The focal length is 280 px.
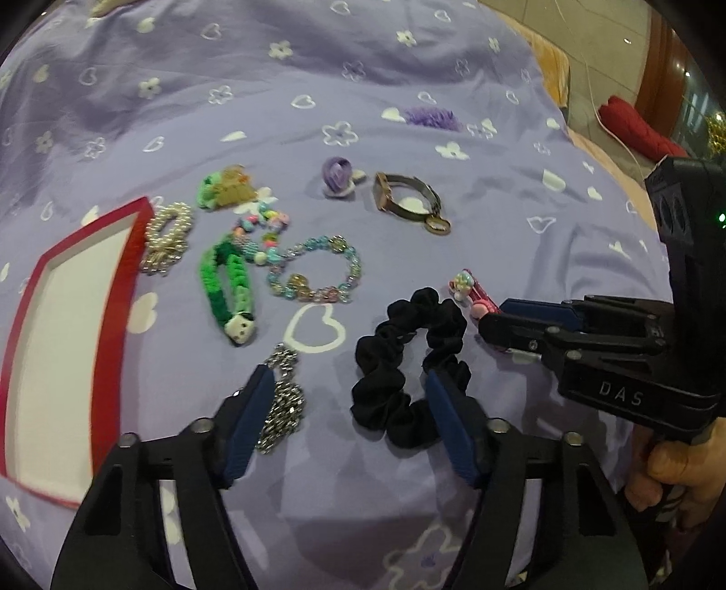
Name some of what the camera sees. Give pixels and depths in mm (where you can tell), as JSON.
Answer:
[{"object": "silver chain", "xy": [284, 400]}, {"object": "black scrunchie", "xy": [409, 363], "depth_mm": 155}, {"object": "red cushion", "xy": [635, 127]}, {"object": "green clip", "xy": [227, 286], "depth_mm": 188}, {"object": "pearl clip", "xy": [166, 238], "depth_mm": 210}, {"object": "bead bracelet", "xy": [318, 272]}]

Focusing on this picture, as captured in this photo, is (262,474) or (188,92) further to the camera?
(188,92)

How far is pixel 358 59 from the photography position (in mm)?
379

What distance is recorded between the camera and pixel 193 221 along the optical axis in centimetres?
23.4

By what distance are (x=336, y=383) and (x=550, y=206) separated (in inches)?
12.32

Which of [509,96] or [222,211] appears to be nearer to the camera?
[222,211]

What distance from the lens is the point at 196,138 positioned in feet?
1.005

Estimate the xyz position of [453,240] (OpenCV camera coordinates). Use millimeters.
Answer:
(86, -49, 219)

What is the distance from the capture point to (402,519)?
96 mm

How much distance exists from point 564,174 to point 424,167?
0.780 ft

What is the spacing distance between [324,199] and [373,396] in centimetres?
18.5

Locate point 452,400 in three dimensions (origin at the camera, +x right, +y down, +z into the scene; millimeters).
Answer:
(36, 36, 91)

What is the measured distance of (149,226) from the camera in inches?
8.66

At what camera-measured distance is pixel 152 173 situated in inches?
10.95

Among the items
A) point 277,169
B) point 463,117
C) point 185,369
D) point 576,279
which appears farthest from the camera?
point 463,117

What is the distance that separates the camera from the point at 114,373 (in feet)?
0.436

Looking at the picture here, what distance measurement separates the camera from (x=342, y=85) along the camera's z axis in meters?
0.394

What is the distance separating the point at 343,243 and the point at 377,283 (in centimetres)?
4.4
